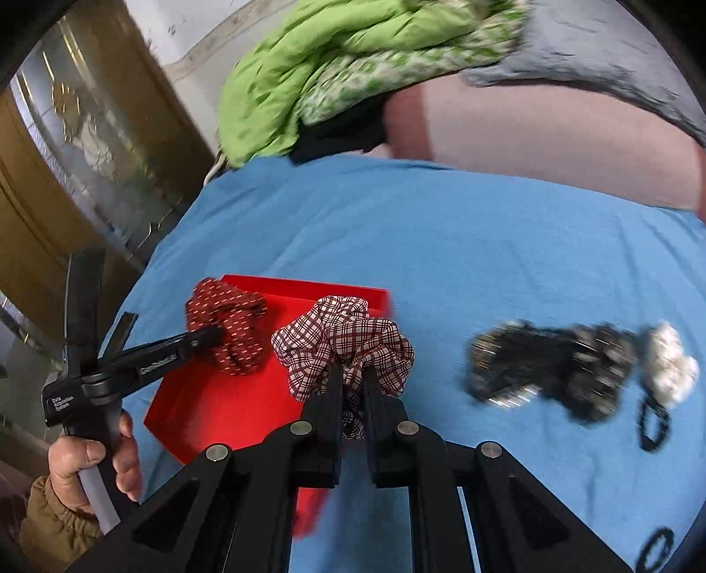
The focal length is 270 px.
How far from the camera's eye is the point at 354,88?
402 mm

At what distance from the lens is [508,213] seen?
31.3 centimetres

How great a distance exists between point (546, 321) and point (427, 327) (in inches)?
4.89

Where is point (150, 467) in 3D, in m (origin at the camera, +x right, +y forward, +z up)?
(-0.259, 0.234, -0.213)

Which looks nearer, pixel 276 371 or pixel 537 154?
pixel 276 371

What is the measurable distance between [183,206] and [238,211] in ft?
2.09

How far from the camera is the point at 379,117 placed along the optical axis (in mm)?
468

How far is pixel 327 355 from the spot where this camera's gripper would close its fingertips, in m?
0.02

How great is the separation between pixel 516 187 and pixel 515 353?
12.09 inches

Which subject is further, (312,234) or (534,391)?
(312,234)

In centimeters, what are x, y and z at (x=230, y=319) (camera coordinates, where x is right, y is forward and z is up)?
(-11.3, 24.3, -1.5)

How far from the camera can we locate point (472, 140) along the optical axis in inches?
14.82

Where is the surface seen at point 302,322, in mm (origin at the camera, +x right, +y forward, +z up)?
(-26, 153, -10)

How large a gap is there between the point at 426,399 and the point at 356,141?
54.7 cm

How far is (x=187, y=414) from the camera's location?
26.6 cm

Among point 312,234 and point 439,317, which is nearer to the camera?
point 439,317

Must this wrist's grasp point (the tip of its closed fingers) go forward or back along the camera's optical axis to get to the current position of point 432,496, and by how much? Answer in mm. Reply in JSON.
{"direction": "back", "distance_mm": 83}

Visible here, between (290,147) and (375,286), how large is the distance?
0.48 meters

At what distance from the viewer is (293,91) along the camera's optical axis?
0.46 meters

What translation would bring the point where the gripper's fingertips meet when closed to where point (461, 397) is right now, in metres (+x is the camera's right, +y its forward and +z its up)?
(0.095, 0.078, -0.043)

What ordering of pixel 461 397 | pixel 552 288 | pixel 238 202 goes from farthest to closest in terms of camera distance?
pixel 238 202
pixel 552 288
pixel 461 397

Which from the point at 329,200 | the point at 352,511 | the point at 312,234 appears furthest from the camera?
the point at 329,200

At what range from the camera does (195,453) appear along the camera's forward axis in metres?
0.23

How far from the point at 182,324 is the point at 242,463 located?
38.3 cm

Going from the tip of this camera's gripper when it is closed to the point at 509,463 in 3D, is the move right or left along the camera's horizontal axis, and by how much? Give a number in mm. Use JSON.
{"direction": "right", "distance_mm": 41}

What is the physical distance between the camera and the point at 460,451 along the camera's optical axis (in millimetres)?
65

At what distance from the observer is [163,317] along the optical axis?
0.40m
